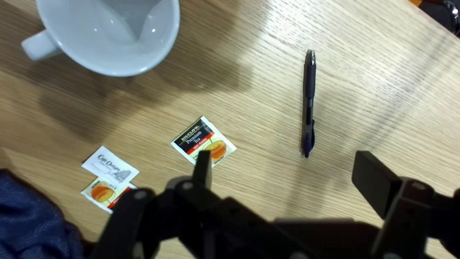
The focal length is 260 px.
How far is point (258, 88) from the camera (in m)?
0.304
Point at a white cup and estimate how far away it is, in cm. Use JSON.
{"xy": [115, 34], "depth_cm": 23.1}
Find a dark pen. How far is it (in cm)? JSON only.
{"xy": [307, 144], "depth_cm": 33.9}
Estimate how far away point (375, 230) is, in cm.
9.2
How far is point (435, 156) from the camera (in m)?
0.377
